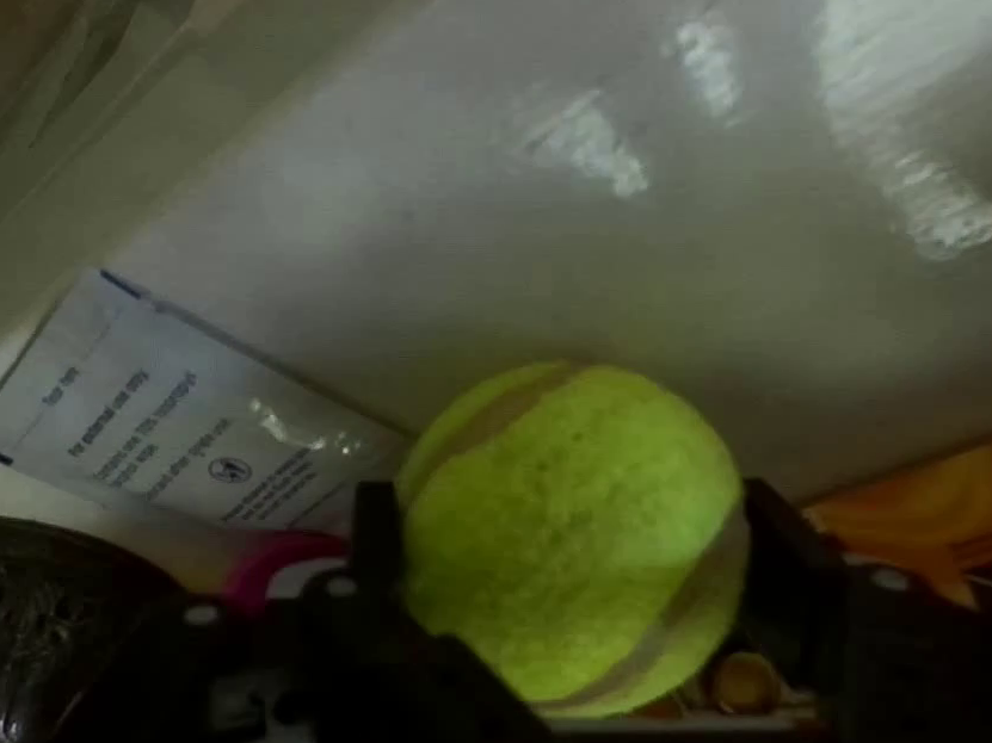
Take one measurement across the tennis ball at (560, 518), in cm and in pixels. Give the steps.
True size ≈ 5.9 cm
Endpoints: (433, 424), (722, 638)
Apparent size = sqrt((722 - 433)^2 + (638 - 424)^2) = 360 px
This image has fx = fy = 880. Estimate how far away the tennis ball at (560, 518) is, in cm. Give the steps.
Distance = focal length * true size / apparent size = 880 * 5.9 / 360 = 14.4 cm
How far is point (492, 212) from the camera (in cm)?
14.2
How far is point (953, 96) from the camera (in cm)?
12.6
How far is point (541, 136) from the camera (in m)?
0.131
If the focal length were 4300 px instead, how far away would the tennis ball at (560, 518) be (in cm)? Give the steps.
Distance = focal length * true size / apparent size = 4300 * 5.9 / 360 = 70.5 cm
